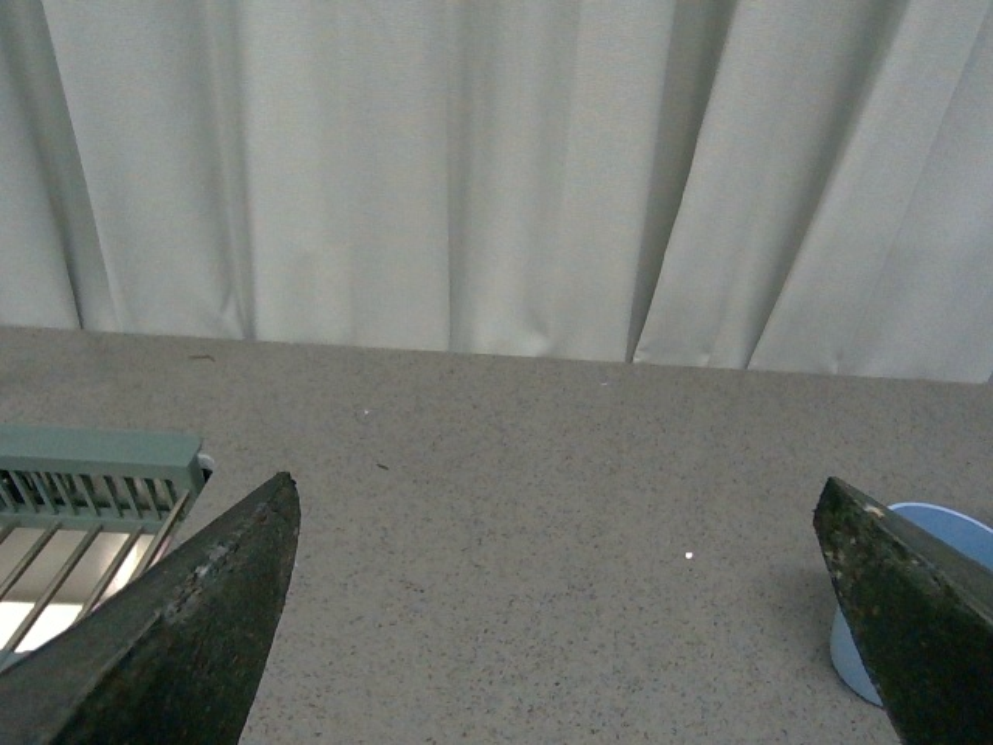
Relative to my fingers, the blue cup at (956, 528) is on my right.
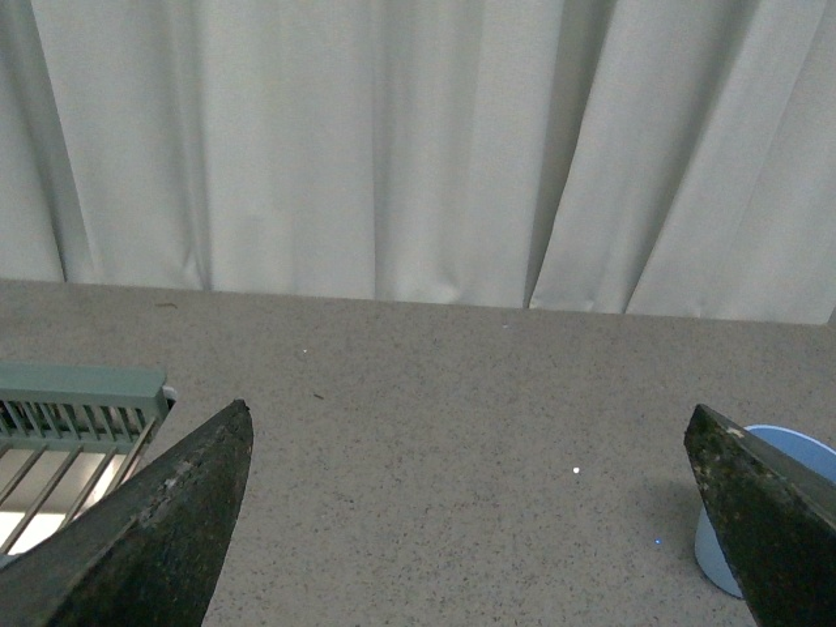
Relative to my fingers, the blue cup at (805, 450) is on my right.
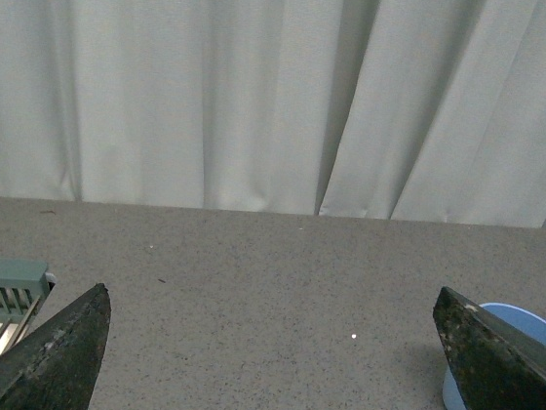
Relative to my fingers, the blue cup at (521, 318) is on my right.
